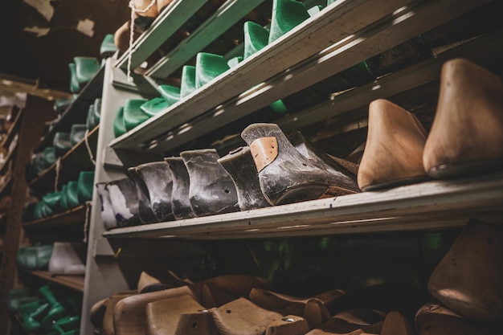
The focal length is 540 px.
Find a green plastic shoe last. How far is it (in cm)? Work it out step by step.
Position in the image: (254, 38)
Edges: (249, 56), (257, 24)
Size in the image = sqrt((257 - 249)**2 + (56 - 24)**2) = 33 px
Physical size ~ 7.1 cm
Depth = focal length * physical size / size in the image = 540 * 7.1 / 33 = 116.2 cm
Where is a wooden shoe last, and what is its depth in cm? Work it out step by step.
Position in the image: (288, 169)
Edges: (241, 134), (329, 197)
Size in the image = sqrt((329 - 241)**2 + (197 - 134)**2) = 108 px
Physical size ~ 19.4 cm
Depth = focal length * physical size / size in the image = 540 * 19.4 / 108 = 97.0 cm
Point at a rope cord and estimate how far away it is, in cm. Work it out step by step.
Position in the image: (89, 147)
Edges: (86, 130), (93, 164)
Size in the image = sqrt((93 - 86)**2 + (164 - 130)**2) = 35 px
Physical size ~ 12.2 cm
Depth = focal length * physical size / size in the image = 540 * 12.2 / 35 = 188.2 cm
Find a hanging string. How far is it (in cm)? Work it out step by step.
Position in the image: (87, 222)
Edges: (84, 243), (88, 202)
Size in the image = sqrt((88 - 84)**2 + (243 - 202)**2) = 41 px
Physical size ~ 13.1 cm
Depth = focal length * physical size / size in the image = 540 * 13.1 / 41 = 172.5 cm
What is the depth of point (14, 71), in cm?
293.6
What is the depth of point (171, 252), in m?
1.700
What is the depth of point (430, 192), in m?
0.806
